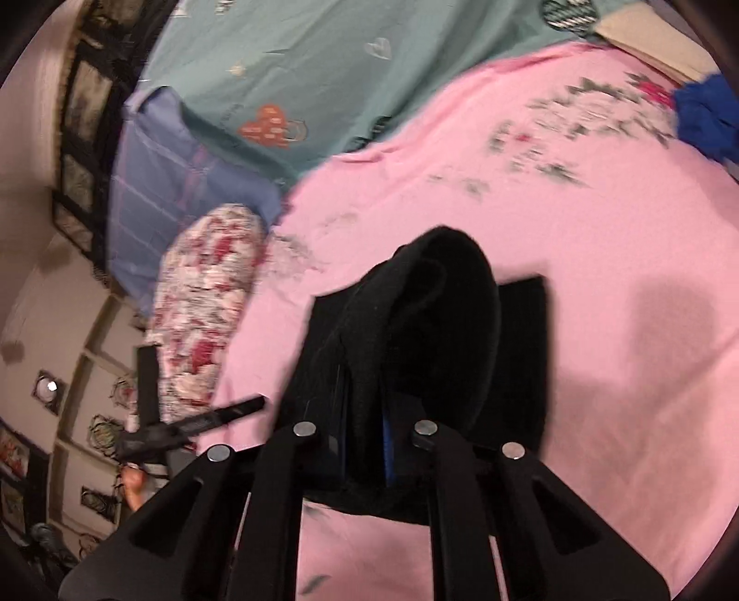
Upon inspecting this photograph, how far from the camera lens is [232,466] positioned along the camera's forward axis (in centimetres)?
6.3

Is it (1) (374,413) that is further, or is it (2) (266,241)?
(2) (266,241)

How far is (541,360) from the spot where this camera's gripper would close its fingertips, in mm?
126

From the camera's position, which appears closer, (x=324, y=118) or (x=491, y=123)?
(x=491, y=123)

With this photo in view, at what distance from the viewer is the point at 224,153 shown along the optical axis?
0.644 m

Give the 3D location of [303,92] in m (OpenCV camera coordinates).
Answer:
(-0.140, -0.467, 0.502)

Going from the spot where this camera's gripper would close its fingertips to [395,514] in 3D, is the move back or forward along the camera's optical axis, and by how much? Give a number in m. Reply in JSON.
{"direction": "forward", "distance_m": 0.033}

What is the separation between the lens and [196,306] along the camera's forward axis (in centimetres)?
61.8

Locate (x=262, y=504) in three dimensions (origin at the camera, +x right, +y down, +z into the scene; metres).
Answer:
(-0.023, 0.045, 0.048)

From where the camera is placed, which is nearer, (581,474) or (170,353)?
(581,474)

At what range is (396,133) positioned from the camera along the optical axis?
0.497 metres

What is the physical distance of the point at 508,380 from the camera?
179 mm

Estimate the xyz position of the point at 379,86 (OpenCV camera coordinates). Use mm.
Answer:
(29, -452, 476)

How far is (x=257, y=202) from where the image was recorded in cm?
74.6

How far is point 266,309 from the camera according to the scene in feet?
1.853

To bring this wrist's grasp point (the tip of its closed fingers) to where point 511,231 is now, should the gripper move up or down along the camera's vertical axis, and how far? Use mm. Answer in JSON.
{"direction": "up", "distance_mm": 105}

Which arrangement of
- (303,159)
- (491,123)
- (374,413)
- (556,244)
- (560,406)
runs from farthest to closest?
(303,159) → (491,123) → (556,244) → (560,406) → (374,413)

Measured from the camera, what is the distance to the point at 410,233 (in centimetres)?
36.0

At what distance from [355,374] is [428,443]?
3.8cm

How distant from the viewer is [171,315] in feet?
2.216

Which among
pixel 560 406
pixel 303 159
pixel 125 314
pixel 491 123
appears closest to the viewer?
pixel 560 406

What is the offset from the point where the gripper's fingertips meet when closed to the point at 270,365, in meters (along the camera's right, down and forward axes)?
(-0.157, 0.069, 0.311)

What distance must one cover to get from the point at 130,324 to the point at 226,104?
231.7 cm

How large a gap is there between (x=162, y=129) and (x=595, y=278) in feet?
3.087

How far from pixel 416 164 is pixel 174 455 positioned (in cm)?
50.9

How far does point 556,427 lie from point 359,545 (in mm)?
178

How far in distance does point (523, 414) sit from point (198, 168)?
0.933 meters
